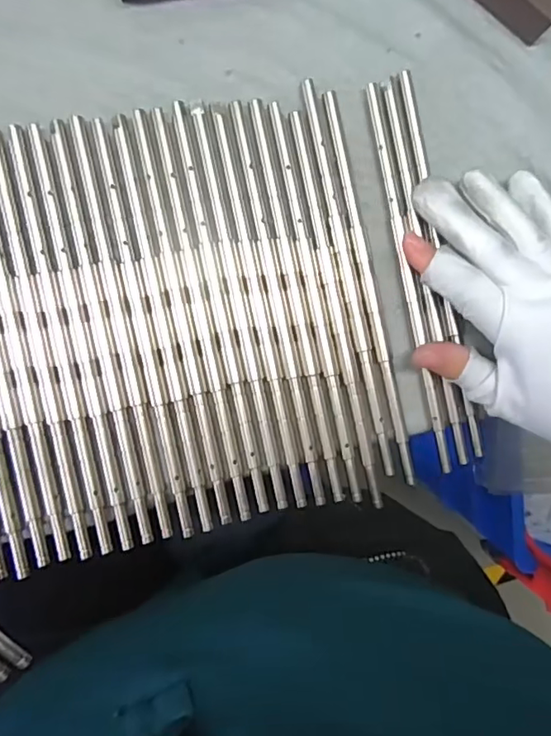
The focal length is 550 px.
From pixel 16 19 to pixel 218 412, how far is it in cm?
21.9

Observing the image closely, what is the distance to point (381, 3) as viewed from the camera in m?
0.288

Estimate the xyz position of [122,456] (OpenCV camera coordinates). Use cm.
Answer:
(-7.7, 4.4, 28.4)

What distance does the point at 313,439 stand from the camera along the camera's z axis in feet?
0.959

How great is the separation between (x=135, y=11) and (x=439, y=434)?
275mm

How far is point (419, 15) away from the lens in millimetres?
291

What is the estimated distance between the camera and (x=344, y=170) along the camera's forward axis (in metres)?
0.288

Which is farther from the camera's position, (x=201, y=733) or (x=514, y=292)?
(x=514, y=292)

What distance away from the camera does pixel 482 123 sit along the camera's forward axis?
297 mm

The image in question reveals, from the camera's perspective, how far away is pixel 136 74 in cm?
28.0

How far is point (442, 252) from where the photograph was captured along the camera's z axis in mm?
275

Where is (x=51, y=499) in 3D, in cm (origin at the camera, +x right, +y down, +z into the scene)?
(-11.1, 6.5, 28.1)

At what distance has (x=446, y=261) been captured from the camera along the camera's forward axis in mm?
273

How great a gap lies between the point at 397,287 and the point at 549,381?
0.092 metres

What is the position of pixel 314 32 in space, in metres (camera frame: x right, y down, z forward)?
(0.021, -0.178, 0.283)

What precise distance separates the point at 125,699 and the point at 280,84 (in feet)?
0.938

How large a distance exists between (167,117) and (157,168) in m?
0.027

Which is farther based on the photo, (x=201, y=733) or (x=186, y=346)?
(x=186, y=346)

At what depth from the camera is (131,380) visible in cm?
28.2

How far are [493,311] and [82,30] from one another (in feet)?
0.819
